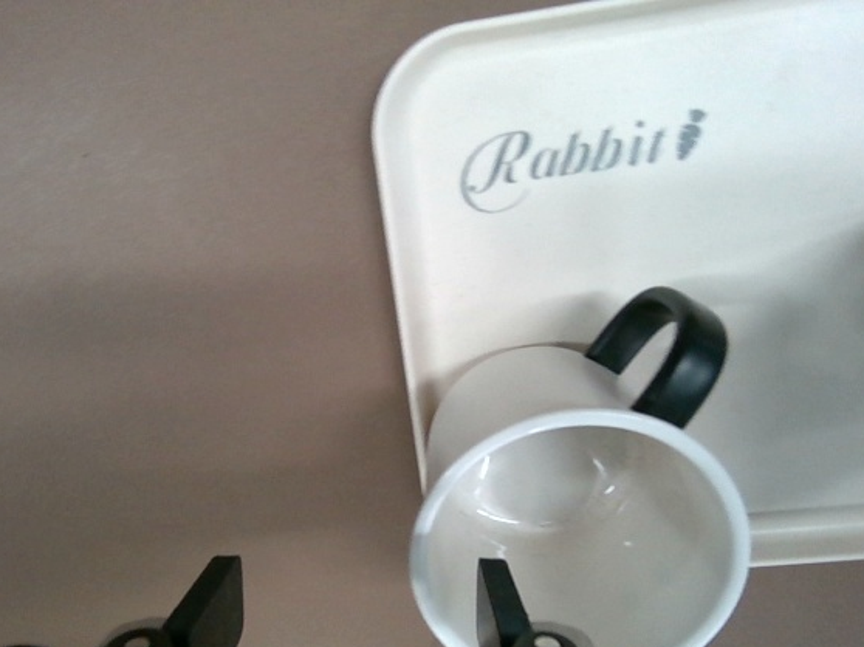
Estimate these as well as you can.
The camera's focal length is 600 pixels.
(1) The gripper must shift which way to line up with the cup seen at (567, 479), left or right? Tell me briefly.
Solution: Going by the photo, right.
(2) The black loop handle seen at (688, 375): nearer than 200 millimetres to the end effector's fingertips? Return a boolean.
Solution: true
(3) tcp to the cup seen at (567, 479) along the approach axis, how far
Roughly is fine. Tell me briefly.
Solution: 85 millimetres or so.
(4) Up or down from the gripper's aim in the wrist cam: how far to the cup seen at (567, 479)? Roughly is fine. Answer in a sentence.
Solution: That's 13 millimetres up, gripper frame.
